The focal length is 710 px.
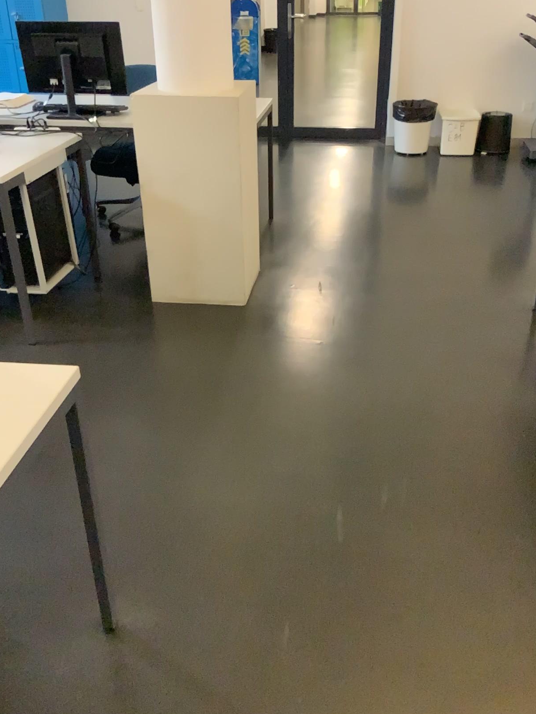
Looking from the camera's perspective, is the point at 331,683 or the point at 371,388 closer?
the point at 331,683

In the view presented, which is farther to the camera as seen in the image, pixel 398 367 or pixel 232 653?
pixel 398 367

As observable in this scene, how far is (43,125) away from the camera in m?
3.65

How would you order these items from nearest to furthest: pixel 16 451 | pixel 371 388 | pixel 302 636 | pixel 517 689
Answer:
pixel 16 451, pixel 517 689, pixel 302 636, pixel 371 388

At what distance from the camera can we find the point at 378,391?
271cm

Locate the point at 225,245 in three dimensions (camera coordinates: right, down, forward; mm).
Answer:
(-198, -524, 3316)

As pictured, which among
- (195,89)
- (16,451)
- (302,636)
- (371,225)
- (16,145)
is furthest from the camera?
(371,225)

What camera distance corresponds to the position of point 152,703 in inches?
62.4

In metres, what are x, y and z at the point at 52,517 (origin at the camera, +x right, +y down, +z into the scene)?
(-0.63, 0.47, 2.12)

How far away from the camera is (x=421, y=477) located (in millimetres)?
2252

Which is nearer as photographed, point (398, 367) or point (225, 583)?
point (225, 583)

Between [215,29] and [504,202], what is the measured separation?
274 cm

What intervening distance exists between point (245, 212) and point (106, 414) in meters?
1.25

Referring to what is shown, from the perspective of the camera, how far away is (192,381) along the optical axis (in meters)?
2.80

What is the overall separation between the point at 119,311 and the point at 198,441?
1.17 meters

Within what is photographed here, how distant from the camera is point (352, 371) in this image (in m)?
2.85

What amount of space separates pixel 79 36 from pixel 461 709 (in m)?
3.49

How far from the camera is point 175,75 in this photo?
2950 millimetres

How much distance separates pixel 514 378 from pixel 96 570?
5.85ft

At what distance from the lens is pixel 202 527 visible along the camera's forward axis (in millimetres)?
2075

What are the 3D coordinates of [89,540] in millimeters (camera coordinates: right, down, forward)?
(-400, 412, 1614)

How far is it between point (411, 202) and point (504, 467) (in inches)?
118

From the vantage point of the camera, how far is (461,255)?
13.0ft
